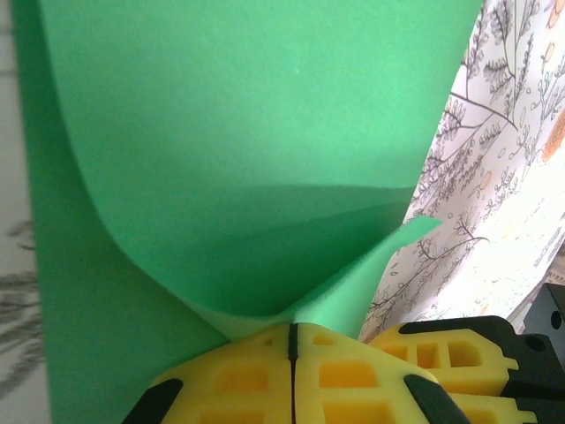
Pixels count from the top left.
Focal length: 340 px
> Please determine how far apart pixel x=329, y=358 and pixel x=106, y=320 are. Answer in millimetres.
43 millimetres or so.
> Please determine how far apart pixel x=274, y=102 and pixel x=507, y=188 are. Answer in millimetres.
169 millimetres or so.
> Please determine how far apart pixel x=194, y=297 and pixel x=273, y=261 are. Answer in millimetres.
20 millimetres or so.
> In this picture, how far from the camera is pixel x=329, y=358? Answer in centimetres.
Its depth is about 7.0 centimetres.
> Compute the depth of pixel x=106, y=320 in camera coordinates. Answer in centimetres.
5.6 centimetres from the camera.
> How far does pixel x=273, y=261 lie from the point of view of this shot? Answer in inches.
Maybe 3.2 inches.
